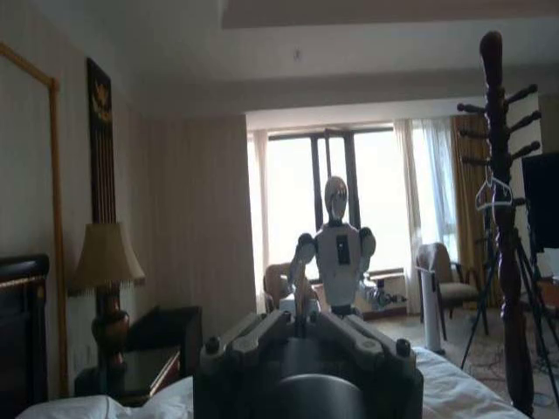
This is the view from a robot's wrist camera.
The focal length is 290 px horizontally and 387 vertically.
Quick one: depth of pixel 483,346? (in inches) I'd estimate 115.4 inches.
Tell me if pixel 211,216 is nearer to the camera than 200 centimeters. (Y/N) N
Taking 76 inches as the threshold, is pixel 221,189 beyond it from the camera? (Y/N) Y
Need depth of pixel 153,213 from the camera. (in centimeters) The depth is 327.5 centimeters.
